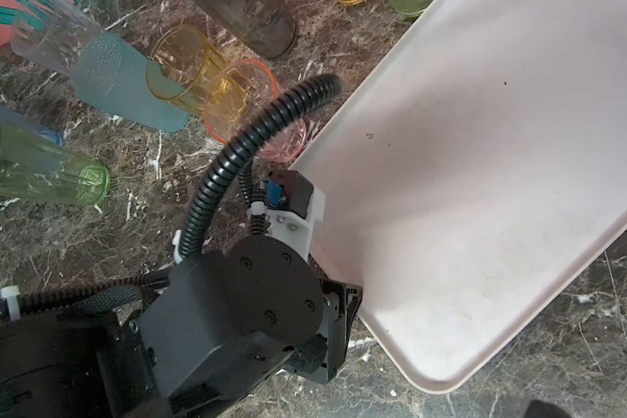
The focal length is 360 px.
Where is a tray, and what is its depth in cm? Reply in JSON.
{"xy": [562, 85], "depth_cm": 34.2}
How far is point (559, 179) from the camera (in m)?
0.33
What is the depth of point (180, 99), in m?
0.40
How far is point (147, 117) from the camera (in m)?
0.46
